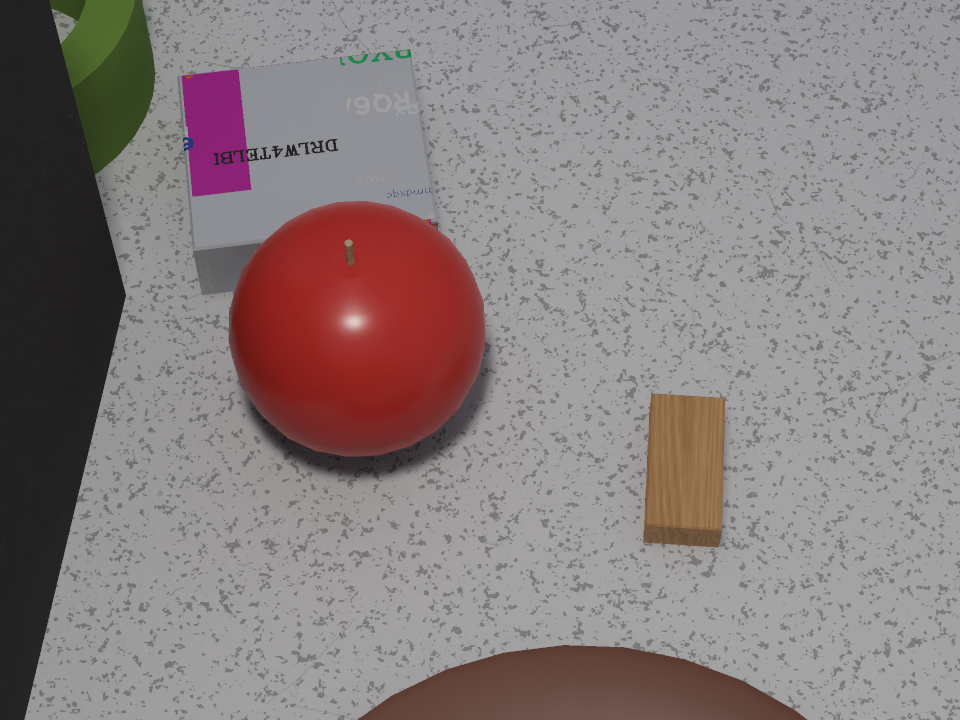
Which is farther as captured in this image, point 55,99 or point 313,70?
point 313,70

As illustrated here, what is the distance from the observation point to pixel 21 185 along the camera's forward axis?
2.039ft

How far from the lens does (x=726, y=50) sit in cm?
81.2

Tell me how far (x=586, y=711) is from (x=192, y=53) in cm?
29.4

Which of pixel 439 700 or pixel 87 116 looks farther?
pixel 87 116

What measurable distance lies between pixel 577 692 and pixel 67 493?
0.172 meters

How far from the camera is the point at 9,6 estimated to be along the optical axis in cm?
59.4

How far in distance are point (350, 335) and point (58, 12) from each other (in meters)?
0.229

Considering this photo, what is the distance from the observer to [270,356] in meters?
0.676

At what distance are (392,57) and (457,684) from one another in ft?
0.752

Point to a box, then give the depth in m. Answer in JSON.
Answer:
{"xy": [296, 150], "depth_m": 0.756}

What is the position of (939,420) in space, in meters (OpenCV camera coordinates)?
(0.149, 0.020, 0.730)

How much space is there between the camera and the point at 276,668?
27.02 inches

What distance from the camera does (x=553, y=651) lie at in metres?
0.672

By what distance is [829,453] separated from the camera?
2.375 ft

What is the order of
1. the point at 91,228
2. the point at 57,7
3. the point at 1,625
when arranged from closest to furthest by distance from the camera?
the point at 1,625
the point at 91,228
the point at 57,7

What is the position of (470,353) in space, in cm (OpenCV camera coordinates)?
(-0.3, -0.2, 69.0)

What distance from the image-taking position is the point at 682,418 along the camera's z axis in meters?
0.717
